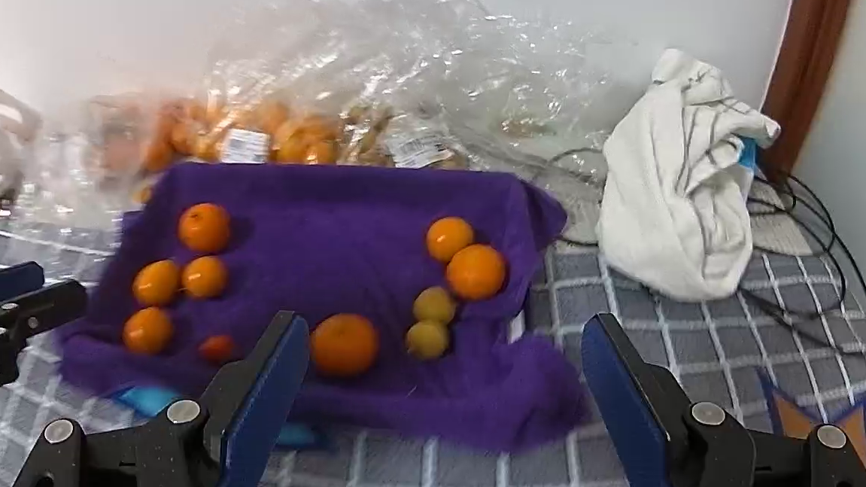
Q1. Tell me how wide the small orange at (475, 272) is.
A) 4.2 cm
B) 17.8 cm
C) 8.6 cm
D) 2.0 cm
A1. A)

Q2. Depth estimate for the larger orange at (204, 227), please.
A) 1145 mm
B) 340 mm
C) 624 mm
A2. B)

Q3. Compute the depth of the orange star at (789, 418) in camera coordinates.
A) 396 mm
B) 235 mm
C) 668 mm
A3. B)

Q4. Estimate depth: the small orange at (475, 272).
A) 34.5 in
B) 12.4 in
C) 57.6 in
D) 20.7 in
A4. B)

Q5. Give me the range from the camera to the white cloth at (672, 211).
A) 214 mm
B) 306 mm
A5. B)

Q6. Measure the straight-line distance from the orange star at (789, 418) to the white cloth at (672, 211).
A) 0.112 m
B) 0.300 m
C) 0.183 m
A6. C)

